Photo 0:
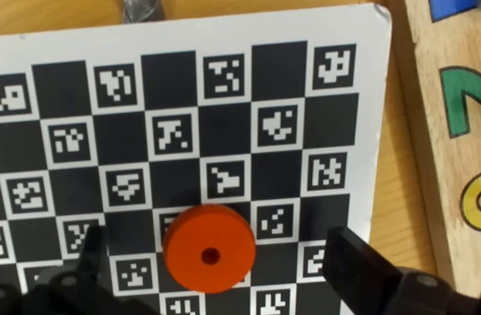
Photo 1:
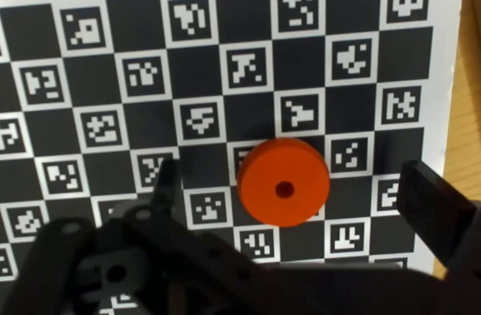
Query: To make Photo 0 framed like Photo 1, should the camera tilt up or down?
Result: Down.
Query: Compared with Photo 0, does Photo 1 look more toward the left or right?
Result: Left.
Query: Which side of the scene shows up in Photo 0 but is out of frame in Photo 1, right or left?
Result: Right.
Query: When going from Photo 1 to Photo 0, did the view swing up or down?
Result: Up.
